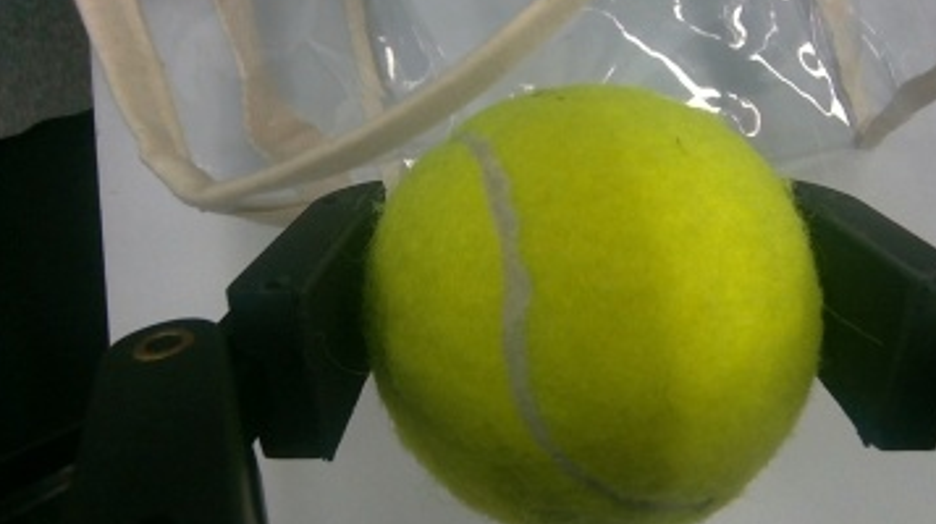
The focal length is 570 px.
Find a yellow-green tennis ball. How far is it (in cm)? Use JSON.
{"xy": [596, 302], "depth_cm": 6.7}
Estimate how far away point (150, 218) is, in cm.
28.8
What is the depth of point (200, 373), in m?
0.064
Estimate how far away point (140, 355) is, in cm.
6.7
